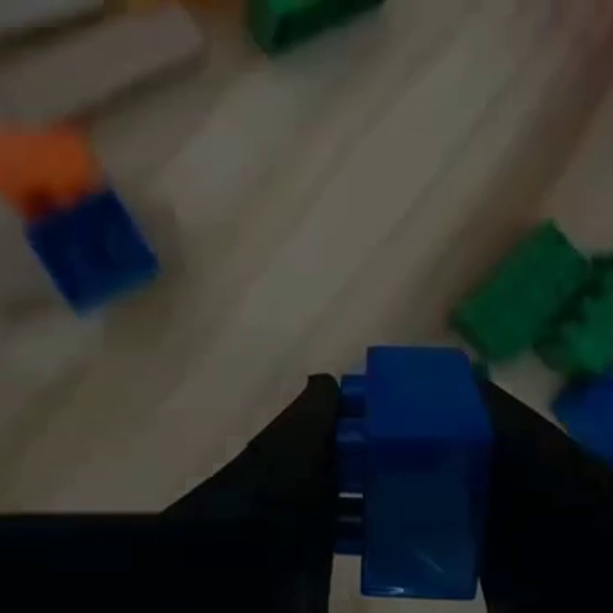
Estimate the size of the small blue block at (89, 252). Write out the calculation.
Actual span ≈ 3.1 cm
Edges: (50, 273), (137, 229)
Span in pixels = sqrt((137 - 50)^2 + (273 - 229)^2) = 97 px
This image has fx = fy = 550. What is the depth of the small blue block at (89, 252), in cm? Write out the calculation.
Distance = focal length * actual span / span in pixels = 550 * 3.1 / 97 = 17.6 cm
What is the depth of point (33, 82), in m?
0.204
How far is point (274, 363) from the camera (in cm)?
23.3
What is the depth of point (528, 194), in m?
0.269
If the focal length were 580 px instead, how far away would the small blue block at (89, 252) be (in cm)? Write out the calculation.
Distance = focal length * actual span / span in pixels = 580 * 3.1 / 97 = 18.5 cm
